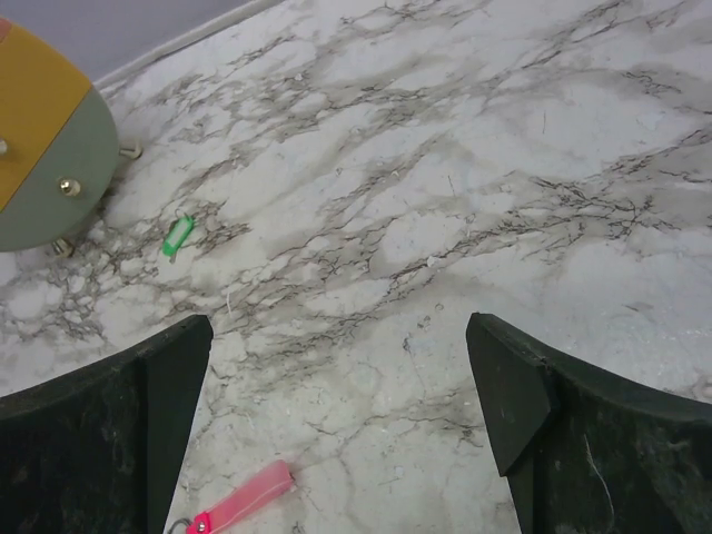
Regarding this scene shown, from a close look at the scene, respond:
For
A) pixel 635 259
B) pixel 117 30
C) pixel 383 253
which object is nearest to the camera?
pixel 635 259

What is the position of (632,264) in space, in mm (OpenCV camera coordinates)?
(171, -3, 271)

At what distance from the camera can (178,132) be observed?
0.55 metres

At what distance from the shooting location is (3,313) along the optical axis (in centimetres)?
57.1

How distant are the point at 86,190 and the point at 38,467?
540 millimetres

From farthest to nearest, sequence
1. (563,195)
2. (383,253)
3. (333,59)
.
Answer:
(333,59) > (383,253) > (563,195)

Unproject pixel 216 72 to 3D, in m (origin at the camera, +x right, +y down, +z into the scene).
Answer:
(-0.182, -0.252, 0.558)

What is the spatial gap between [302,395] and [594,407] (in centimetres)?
28.7

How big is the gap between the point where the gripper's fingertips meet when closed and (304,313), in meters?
0.22

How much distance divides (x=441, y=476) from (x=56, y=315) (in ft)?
1.59

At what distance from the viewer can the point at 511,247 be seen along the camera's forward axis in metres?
0.31

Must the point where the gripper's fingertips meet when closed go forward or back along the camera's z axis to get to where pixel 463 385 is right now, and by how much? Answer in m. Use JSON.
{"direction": "forward", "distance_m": 0.140}

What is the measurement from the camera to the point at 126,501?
9.4 cm

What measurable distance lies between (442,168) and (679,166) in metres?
0.16

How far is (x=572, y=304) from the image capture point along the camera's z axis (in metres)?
0.28

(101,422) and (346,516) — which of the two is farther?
(346,516)

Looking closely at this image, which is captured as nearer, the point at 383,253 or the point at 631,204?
the point at 631,204

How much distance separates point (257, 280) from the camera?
39.9cm

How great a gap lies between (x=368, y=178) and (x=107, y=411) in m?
0.32

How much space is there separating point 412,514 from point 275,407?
0.13m

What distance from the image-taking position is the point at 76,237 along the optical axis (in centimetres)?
56.1

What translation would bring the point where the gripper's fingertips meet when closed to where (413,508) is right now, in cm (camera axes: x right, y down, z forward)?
(4.2, 13.3, 12.6)

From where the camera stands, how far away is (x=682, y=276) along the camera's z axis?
0.844 ft

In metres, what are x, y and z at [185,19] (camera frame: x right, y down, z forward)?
(-0.249, -0.359, 0.623)

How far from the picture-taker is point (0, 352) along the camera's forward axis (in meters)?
0.54

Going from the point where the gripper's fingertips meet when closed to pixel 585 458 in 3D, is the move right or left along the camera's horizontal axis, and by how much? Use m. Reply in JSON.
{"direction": "right", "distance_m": 0.047}

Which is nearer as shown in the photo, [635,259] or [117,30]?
[635,259]
